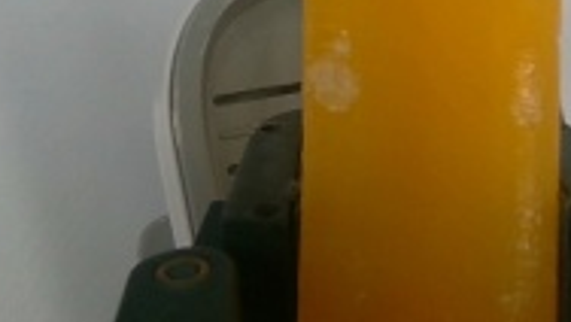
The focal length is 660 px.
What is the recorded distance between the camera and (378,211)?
0.073 meters

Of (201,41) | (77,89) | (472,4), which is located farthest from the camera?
(77,89)

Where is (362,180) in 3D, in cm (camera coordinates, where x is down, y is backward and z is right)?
(0.2, -7.3, 0.9)

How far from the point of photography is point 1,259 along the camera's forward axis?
201 mm

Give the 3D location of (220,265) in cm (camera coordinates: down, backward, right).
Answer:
(1.2, -7.6, -0.7)

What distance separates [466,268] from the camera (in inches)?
2.84

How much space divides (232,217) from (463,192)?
1.06 inches

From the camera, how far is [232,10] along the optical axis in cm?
14.7

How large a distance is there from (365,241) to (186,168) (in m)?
0.075

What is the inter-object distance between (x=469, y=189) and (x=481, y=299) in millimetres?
12

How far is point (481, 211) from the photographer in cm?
7.2

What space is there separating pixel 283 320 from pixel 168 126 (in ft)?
0.239

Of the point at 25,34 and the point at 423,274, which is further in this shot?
the point at 25,34

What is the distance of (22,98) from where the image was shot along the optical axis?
0.201 m

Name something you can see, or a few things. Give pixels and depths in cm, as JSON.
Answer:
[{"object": "orange block", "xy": [432, 113], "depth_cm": 7.1}]

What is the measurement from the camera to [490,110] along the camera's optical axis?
2.77 inches

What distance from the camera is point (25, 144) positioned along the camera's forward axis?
7.91 inches

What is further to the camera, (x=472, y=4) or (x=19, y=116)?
(x=19, y=116)
